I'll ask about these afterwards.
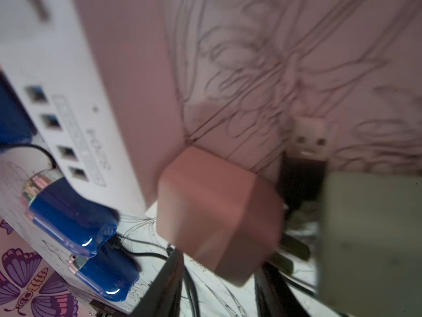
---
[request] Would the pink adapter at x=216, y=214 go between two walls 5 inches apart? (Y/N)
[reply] Y
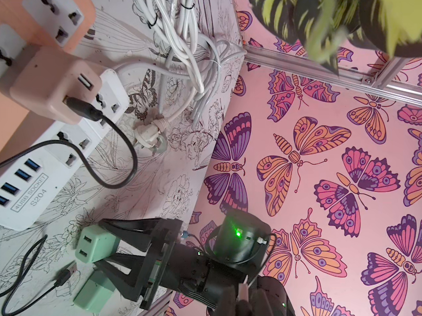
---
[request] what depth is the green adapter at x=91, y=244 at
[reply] 11.1 inches
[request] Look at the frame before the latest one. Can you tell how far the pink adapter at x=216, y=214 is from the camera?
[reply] 2.5 inches
